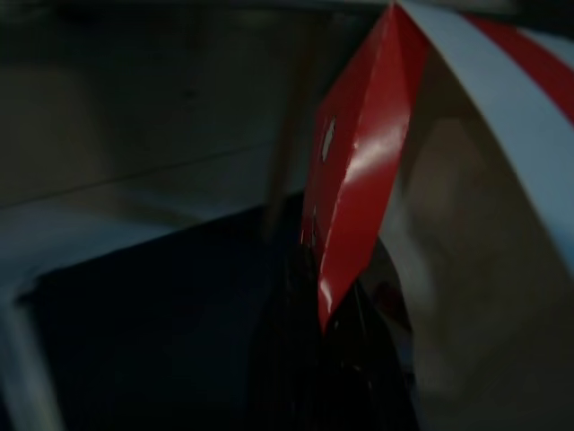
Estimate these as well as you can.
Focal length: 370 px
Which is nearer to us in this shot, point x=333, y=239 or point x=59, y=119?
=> point x=333, y=239
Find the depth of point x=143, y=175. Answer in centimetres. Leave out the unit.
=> 91.8
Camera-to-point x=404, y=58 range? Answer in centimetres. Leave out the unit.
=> 6.1
